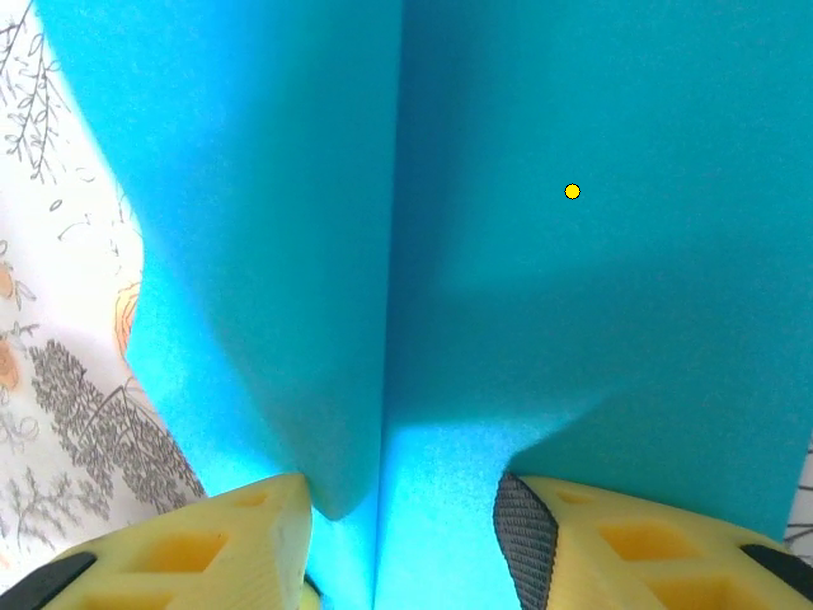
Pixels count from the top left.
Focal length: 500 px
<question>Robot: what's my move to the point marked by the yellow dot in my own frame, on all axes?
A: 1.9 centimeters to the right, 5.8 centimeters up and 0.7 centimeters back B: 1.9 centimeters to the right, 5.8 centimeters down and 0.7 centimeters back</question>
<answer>A: 1.9 centimeters to the right, 5.8 centimeters up and 0.7 centimeters back</answer>
